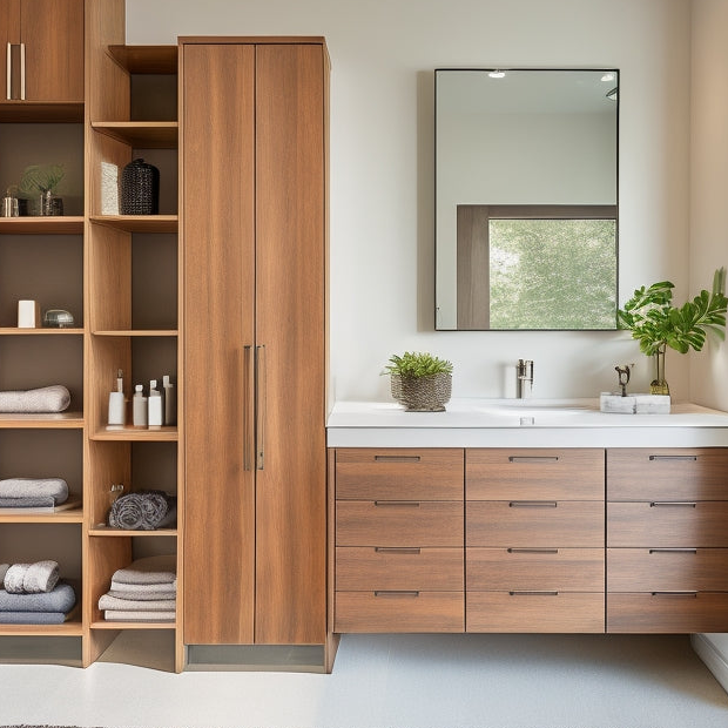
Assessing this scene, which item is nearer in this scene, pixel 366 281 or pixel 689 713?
pixel 689 713

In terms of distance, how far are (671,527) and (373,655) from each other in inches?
47.5

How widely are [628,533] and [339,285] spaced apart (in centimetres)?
147

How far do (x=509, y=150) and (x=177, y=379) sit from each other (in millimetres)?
1596

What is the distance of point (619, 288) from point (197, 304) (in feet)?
5.56

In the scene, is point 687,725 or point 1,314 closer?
point 687,725

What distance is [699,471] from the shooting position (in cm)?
279

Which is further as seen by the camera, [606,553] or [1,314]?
[1,314]

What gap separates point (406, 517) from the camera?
2877 mm

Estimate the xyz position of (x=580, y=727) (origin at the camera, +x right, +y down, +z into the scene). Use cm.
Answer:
(68, 114, 258)

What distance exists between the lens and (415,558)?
2.88 meters

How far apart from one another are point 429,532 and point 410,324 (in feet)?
2.98

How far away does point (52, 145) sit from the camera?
133 inches

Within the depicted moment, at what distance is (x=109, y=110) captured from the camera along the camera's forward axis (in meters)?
3.16

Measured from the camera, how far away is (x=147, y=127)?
3.00 m

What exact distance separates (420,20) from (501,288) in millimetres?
1150

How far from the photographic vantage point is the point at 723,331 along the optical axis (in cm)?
288

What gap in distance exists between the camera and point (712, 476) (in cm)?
279

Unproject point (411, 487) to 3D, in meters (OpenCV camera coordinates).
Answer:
(0.17, 0.43, 2.87)

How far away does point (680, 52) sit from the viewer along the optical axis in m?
3.28

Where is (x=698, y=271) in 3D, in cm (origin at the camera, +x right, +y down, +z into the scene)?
(133, -37, 321)
